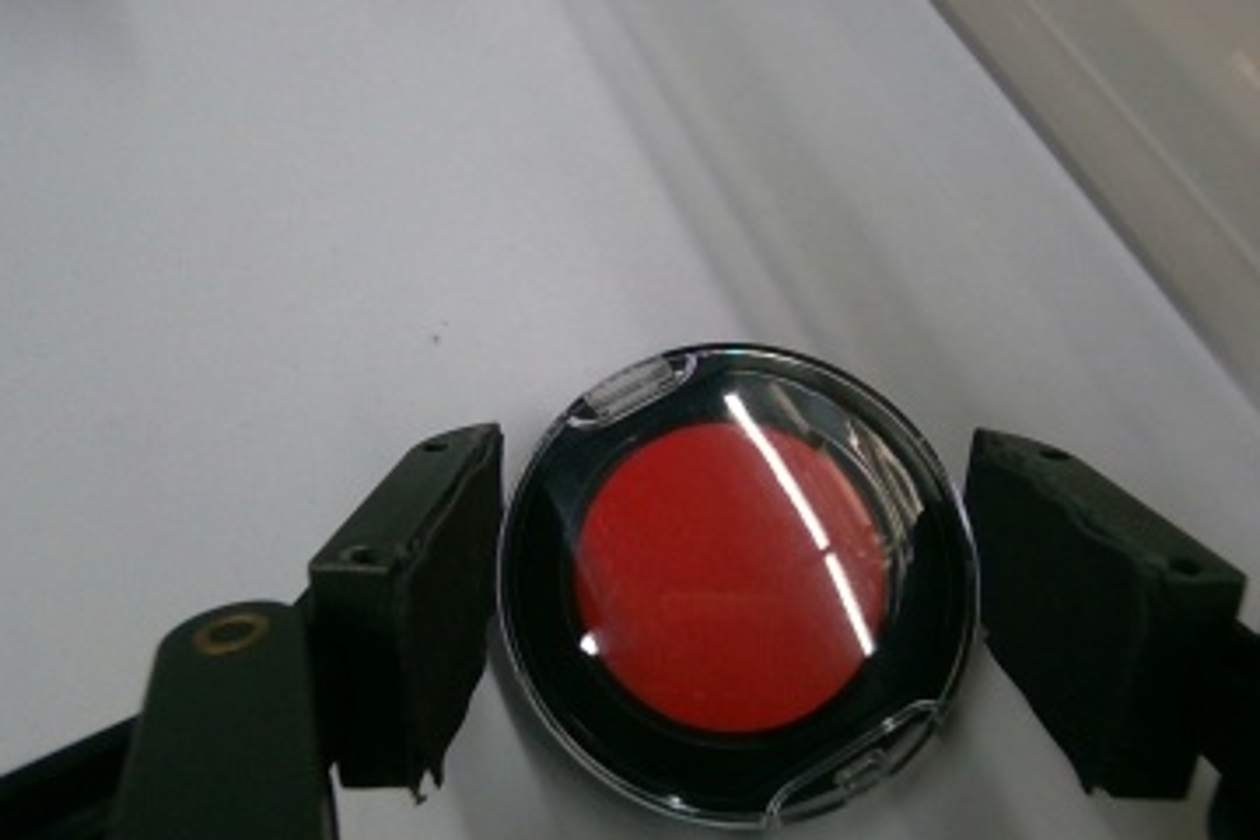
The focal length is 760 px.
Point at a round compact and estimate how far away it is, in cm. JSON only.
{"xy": [736, 568], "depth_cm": 8.3}
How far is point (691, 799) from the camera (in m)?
0.075
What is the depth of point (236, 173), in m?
0.131
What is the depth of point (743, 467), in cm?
8.7
